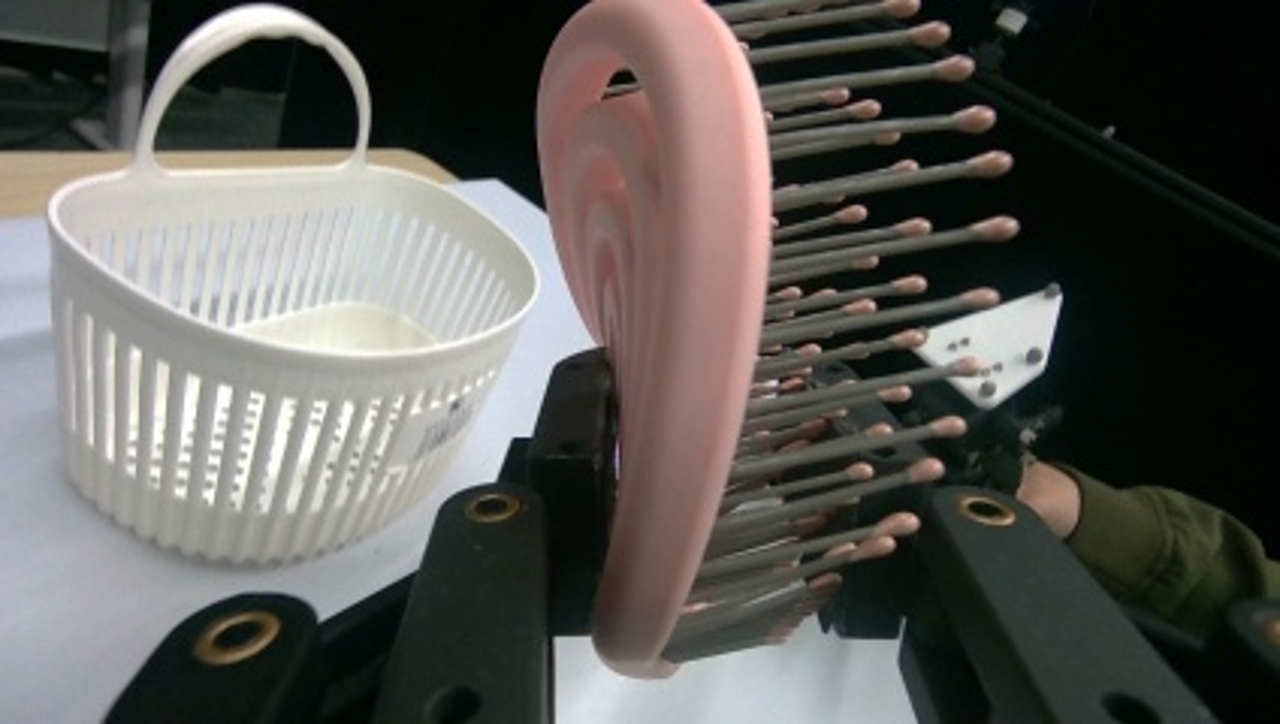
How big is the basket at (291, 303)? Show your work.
True size ≈ 16.6 cm
Edge pixels: (101, 509), (387, 170)
Size in pixels = sqrt((387 - 101)^2 + (509 - 170)^2) = 444 px
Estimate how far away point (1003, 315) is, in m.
0.313
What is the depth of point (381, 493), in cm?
23.8
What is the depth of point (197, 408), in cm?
18.1
